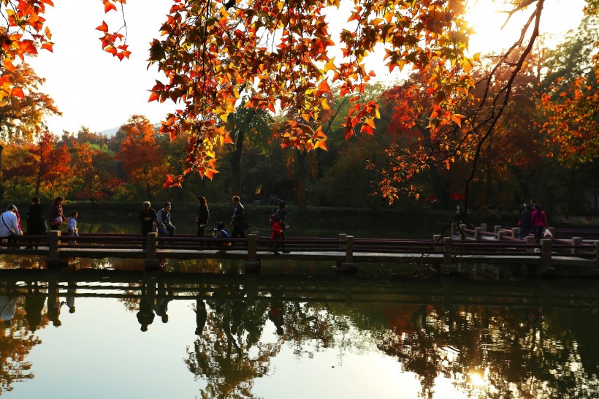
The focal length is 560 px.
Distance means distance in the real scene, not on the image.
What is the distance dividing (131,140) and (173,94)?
4859 cm

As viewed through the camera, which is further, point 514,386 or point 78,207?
point 78,207

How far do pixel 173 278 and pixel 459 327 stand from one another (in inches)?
359

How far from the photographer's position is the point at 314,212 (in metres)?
48.4

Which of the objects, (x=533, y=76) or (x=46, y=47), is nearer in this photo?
(x=46, y=47)

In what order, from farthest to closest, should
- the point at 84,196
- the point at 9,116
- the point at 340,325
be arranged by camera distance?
the point at 84,196
the point at 9,116
the point at 340,325

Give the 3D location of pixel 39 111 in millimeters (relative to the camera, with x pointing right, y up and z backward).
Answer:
(-18809, 6376, -40875)

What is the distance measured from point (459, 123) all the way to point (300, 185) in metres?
43.1

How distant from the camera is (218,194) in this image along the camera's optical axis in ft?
187

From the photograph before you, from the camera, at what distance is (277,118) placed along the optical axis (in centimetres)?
6141

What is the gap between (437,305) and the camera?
1459 centimetres

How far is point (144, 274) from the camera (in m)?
18.2

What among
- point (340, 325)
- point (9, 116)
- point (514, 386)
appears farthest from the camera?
point (9, 116)

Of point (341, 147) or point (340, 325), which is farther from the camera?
point (341, 147)

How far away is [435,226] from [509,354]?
32911 millimetres

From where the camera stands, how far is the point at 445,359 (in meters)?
10.0

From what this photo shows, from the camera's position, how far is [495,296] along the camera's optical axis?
15906 mm

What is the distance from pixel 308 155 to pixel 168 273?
34508 millimetres

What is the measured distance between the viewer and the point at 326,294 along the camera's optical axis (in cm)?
1571

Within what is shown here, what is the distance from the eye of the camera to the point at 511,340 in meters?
11.4

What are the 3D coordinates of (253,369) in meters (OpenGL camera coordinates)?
(-0.78, -2.86, -9.51)

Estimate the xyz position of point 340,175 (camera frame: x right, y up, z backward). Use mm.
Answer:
(3345, 2019, -46562)

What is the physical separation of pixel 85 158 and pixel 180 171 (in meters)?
11.6
